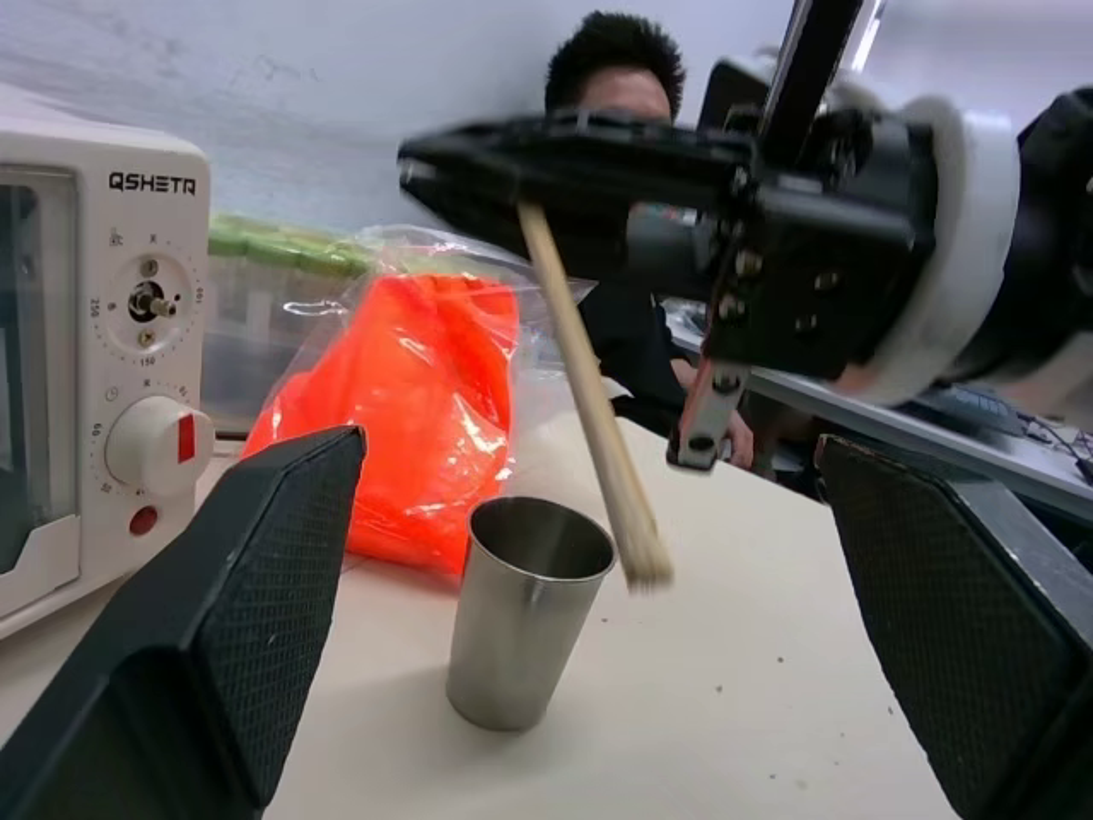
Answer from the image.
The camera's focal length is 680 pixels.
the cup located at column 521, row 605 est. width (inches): 2.0
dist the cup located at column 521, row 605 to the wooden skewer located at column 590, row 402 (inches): 6.6
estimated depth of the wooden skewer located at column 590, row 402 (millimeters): 102
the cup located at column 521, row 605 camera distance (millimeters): 253
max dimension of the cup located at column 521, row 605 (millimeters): 97
